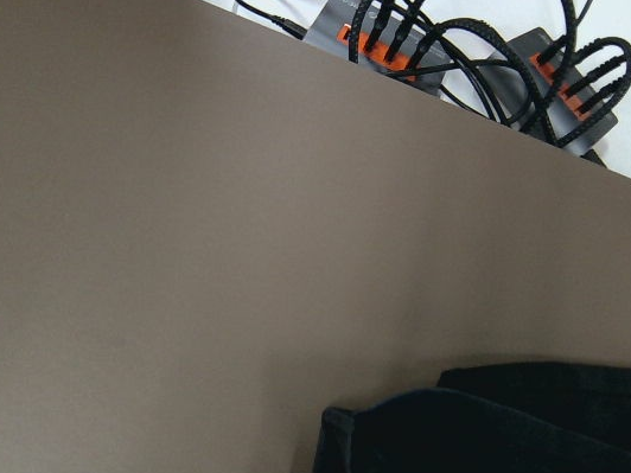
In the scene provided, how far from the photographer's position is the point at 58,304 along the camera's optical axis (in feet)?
0.776

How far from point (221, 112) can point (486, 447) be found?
0.205m

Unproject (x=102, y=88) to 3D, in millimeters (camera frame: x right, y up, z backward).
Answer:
(-104, 73, -268)

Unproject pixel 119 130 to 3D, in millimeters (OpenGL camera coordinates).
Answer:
(-94, 51, -264)

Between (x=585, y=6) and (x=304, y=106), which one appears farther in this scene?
(x=585, y=6)

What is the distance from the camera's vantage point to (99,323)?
23.8 cm

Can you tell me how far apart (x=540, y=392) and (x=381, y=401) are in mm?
82

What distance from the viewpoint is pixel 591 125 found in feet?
1.103

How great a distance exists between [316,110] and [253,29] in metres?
0.056

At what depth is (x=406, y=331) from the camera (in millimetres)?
268

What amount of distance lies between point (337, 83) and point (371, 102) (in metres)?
0.021

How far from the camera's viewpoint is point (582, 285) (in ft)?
0.975

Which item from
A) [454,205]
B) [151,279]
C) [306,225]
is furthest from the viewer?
[454,205]

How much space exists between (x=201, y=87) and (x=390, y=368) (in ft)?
0.552

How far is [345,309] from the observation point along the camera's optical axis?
0.867 ft

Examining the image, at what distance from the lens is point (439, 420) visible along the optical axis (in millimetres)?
250

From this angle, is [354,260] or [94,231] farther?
[354,260]

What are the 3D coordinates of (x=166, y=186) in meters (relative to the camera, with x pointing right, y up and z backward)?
(-0.071, 0.024, -0.262)

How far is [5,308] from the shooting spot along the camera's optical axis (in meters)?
0.231

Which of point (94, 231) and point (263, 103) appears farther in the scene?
point (263, 103)

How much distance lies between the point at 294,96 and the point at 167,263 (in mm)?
110

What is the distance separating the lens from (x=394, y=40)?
34.6 cm

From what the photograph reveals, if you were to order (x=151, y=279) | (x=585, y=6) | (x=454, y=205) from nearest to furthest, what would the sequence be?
1. (x=151, y=279)
2. (x=454, y=205)
3. (x=585, y=6)
